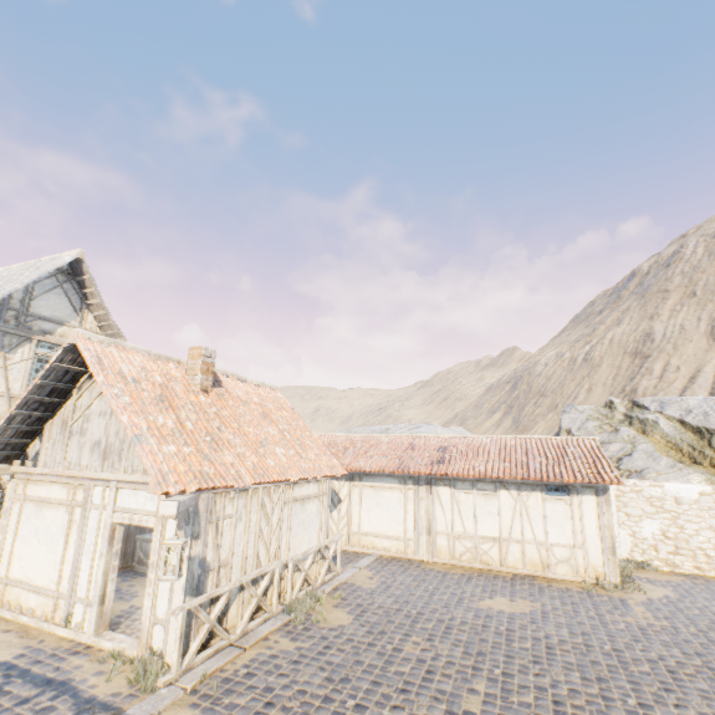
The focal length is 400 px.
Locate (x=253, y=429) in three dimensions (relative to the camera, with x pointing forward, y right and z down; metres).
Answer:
(10.79, -2.87, 1.98)

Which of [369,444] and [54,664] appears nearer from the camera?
[54,664]

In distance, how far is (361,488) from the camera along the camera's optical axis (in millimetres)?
15631

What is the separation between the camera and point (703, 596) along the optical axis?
38.1 feet

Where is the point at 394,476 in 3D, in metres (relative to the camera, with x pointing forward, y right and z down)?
(15.28, 1.40, 4.60)

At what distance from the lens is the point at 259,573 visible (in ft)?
27.6

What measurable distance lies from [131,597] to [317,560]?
15.7 feet

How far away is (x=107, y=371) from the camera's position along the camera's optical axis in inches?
315

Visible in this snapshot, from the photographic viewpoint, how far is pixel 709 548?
1393 cm

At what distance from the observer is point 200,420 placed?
9.26m

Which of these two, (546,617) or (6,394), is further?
(6,394)

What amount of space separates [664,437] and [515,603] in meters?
14.4

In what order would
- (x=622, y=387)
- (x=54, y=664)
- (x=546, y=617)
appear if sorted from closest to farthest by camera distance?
(x=54, y=664) < (x=546, y=617) < (x=622, y=387)

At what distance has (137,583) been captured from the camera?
10.8 m

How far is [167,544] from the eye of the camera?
5.83m

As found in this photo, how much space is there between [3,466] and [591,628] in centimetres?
1407

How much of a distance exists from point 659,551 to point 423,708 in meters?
12.9

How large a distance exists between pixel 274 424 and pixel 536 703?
28.2ft

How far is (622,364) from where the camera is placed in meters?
50.2

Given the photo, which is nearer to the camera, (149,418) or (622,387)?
(149,418)

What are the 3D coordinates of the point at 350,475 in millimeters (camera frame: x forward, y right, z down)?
(15902, -328, 4749)

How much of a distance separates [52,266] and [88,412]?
21.4ft

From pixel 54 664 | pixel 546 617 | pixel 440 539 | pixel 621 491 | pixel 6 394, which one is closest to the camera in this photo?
pixel 54 664
